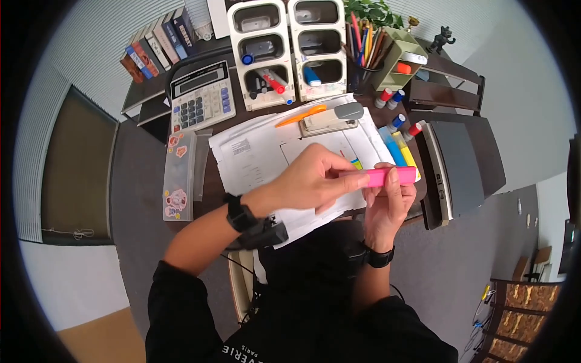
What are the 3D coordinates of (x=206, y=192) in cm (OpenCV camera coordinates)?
(-17.7, 2.0, 33.2)

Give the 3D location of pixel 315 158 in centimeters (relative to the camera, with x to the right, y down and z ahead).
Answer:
(2.0, -2.8, 21.8)

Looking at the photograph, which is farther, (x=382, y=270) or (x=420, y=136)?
(x=420, y=136)

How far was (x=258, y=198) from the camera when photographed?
0.755 feet

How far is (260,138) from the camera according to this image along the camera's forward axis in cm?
35.1

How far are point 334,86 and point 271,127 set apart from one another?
15.9 cm

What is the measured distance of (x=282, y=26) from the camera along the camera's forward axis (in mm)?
256

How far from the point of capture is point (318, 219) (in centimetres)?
32.7

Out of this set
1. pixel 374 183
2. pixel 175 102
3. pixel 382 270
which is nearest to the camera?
pixel 374 183

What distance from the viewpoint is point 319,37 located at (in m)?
0.344

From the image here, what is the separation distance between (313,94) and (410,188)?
0.865 feet

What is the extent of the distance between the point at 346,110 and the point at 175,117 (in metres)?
0.371

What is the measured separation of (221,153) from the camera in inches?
13.49

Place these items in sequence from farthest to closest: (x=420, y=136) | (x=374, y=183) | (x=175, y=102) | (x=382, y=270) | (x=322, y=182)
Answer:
(x=420, y=136) → (x=175, y=102) → (x=382, y=270) → (x=374, y=183) → (x=322, y=182)

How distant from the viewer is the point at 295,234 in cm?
32.7

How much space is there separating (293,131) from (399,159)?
0.235 meters

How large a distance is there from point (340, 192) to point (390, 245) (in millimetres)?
150

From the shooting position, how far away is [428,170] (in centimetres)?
52.0

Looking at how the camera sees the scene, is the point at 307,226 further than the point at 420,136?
No

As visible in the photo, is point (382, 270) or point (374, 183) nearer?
point (374, 183)

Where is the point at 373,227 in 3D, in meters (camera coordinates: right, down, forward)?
(0.118, 0.072, 0.272)

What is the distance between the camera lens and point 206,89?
0.357m

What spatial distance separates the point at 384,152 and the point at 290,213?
0.234m
